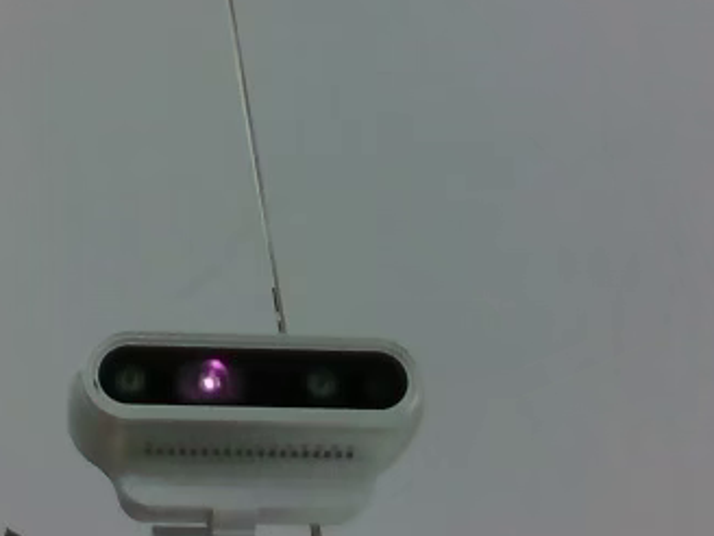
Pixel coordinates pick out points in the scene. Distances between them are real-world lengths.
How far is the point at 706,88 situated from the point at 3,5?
0.45 metres

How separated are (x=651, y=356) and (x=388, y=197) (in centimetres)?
20.1

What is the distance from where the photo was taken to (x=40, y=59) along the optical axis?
2.680ft

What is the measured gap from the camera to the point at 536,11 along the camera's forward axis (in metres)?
0.87

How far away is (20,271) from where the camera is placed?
0.81 m

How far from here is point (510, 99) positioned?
33.97 inches

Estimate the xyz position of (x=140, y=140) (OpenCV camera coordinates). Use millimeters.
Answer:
(-137, -81, 826)

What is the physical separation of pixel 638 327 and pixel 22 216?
0.40 metres

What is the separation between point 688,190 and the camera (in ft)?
2.88

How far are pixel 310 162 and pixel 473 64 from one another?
0.404 feet

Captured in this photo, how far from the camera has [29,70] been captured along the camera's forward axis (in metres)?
0.81

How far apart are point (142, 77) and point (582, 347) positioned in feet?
1.09

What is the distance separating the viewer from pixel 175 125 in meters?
0.83

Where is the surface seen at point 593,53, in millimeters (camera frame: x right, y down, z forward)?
(151, -138, 871)

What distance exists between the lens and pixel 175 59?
83.0cm

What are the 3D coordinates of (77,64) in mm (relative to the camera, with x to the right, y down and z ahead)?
(-175, -128, 821)

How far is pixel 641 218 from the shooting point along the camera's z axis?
87.5 cm

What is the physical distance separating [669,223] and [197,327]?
0.31m
